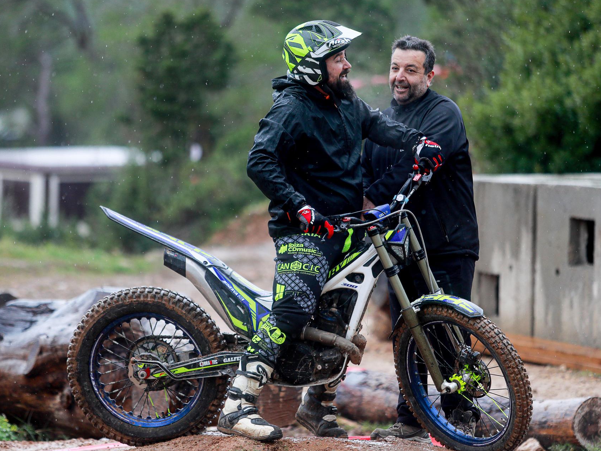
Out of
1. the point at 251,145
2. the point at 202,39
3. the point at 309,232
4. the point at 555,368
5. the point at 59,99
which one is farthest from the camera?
the point at 59,99

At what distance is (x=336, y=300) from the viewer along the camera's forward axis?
25.3 feet

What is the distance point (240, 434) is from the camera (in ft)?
24.4

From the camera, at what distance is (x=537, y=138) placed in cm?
1947

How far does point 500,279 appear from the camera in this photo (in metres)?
15.7

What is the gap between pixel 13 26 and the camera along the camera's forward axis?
215 feet

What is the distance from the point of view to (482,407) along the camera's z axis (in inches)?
346

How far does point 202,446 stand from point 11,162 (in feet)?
155

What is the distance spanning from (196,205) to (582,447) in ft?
116

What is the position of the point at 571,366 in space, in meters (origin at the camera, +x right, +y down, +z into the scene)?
(2.53, 1.32, 13.88)

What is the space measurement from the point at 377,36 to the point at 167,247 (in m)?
36.0

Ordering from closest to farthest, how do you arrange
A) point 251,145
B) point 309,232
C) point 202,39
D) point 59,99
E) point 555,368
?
point 309,232 → point 555,368 → point 202,39 → point 251,145 → point 59,99

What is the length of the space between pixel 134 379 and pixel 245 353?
82 centimetres

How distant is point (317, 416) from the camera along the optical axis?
8.51m

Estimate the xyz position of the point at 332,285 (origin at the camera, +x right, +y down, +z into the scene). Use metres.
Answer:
(0.17, 0.31, 7.63)

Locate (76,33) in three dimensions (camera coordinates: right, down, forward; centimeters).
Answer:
(-956, -818, 6359)

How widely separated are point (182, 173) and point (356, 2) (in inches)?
286

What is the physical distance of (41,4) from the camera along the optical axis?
6143 cm

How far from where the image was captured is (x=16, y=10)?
205 ft

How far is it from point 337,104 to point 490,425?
246 cm

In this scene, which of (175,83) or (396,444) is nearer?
(396,444)

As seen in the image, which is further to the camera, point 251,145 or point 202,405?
point 251,145

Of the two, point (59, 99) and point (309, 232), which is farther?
point (59, 99)
